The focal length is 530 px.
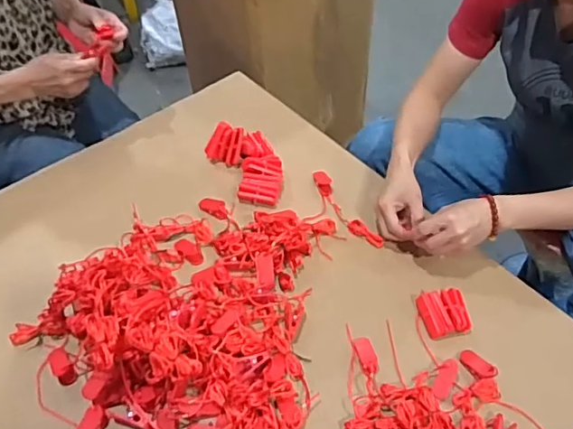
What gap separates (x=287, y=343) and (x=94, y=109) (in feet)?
2.154

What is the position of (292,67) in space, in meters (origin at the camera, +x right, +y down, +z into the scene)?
(0.019, -0.310, 1.160)

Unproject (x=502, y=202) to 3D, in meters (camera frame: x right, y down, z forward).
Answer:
(0.293, -0.015, 0.693)

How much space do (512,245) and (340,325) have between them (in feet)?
2.737

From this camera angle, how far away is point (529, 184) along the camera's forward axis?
0.948m

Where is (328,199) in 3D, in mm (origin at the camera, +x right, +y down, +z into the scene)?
(70, -23, 847)

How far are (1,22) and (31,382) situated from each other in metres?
0.655

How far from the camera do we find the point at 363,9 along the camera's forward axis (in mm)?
1216

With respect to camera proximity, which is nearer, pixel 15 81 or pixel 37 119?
pixel 15 81

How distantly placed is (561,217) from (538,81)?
0.237m

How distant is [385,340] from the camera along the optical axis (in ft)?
2.250

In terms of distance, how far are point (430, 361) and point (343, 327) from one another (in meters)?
0.122

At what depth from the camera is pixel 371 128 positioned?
3.033 ft

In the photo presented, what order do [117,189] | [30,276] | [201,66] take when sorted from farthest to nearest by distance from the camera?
1. [201,66]
2. [117,189]
3. [30,276]

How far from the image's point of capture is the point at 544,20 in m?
0.753

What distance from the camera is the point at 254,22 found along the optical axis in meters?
1.060

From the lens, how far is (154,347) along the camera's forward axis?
0.623 metres

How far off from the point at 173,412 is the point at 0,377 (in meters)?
0.220

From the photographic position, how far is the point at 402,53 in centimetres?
172.2

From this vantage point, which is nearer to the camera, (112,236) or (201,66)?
(112,236)

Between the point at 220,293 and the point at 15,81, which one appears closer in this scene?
the point at 220,293

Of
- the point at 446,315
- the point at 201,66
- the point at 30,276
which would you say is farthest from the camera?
the point at 201,66

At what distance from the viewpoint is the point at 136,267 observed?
728 mm
